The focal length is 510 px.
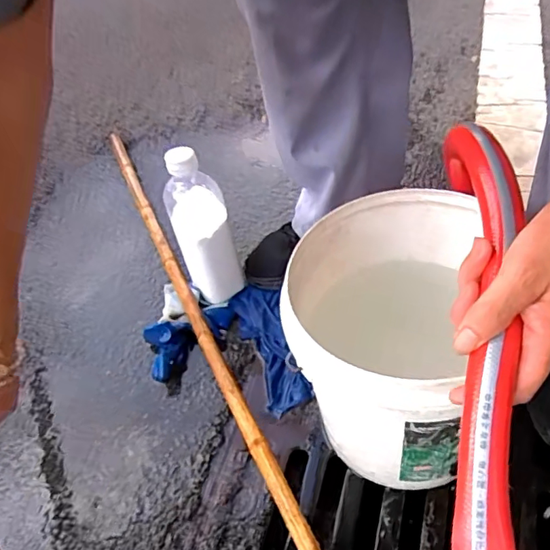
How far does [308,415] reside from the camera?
678 mm

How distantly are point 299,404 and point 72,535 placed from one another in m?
0.32

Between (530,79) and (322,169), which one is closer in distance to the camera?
(322,169)

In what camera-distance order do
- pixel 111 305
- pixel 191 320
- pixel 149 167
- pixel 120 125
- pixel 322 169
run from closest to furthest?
pixel 322 169 → pixel 191 320 → pixel 111 305 → pixel 149 167 → pixel 120 125

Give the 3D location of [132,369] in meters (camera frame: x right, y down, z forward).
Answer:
(-0.209, 0.145, 0.780)

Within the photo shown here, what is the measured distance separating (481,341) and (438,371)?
1.122 feet

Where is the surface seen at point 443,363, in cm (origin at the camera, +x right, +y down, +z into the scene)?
(21.6, 11.4, 62.5)

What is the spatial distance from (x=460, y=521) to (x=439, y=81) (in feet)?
3.75

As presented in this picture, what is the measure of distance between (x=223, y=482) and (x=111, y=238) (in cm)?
52.7

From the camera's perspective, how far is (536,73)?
1202 mm

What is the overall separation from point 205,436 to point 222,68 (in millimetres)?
1017

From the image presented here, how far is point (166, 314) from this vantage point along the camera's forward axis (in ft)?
2.63

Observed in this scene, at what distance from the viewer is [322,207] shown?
722mm

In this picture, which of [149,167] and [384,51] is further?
[149,167]

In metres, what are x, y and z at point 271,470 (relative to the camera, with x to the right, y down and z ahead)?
(-0.004, 0.228, 0.572)

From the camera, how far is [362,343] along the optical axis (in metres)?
0.63

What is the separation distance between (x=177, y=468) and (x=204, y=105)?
89.3 centimetres

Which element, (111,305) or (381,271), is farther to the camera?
(111,305)

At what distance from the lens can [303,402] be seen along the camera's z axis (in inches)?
27.20

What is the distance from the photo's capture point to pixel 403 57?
2.044 feet

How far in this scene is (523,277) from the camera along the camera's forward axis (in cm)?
29.0

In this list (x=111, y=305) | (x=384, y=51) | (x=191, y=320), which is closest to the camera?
(x=384, y=51)

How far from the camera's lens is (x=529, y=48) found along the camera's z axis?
1.25 m
